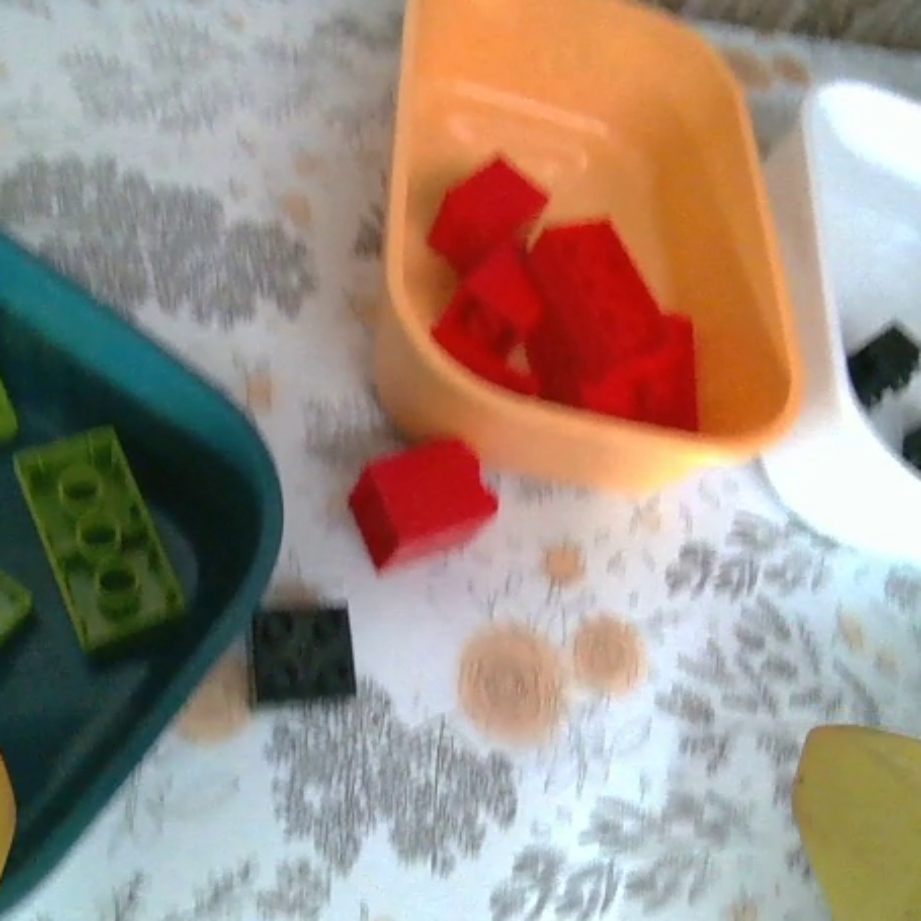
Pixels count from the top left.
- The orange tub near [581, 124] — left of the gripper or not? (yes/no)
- no
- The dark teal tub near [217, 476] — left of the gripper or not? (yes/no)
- yes
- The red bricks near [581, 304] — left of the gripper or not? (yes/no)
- no
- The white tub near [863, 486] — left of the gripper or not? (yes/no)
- no
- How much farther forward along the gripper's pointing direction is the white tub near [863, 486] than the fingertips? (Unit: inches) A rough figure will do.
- 8 in
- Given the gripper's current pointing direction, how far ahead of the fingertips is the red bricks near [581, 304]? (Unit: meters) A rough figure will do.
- 0.23 m
